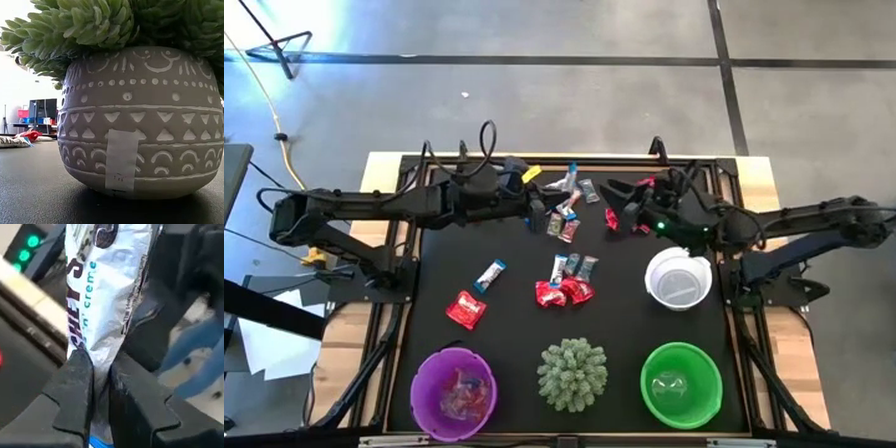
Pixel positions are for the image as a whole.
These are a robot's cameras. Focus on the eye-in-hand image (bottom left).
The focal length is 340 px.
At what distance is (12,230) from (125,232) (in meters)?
3.191

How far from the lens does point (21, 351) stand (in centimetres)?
57.2

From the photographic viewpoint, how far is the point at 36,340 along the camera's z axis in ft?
2.051

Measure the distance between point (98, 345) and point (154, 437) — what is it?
39 millimetres

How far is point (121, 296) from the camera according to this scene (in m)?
0.092

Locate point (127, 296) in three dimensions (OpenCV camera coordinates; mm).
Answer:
(4, -11, 92)

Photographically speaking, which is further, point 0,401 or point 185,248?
point 0,401

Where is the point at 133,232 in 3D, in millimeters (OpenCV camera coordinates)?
(6, -27, 88)

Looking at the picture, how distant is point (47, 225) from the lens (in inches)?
82.94

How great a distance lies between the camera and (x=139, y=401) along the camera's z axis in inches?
2.89

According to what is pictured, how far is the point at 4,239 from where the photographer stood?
276.7cm

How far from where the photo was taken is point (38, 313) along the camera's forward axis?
28.05 inches

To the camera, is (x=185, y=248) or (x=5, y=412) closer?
(x=185, y=248)

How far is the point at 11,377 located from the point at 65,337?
186 millimetres

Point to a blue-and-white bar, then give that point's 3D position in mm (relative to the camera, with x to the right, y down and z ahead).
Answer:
(104, 244), at (-2, -25, 90)

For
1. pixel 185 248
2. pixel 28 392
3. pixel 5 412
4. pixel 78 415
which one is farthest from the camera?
pixel 28 392

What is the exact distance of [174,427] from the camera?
6.5cm

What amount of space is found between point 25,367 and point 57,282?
190.4cm
